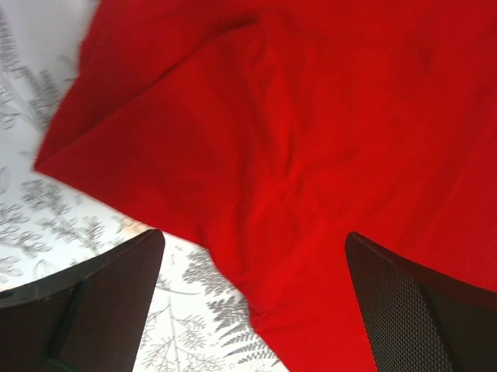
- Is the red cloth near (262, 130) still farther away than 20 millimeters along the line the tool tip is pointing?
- Yes.
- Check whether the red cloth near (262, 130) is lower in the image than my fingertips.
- No.
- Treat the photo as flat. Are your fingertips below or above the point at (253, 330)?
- Above.
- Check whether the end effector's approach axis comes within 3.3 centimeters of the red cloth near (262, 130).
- Yes.
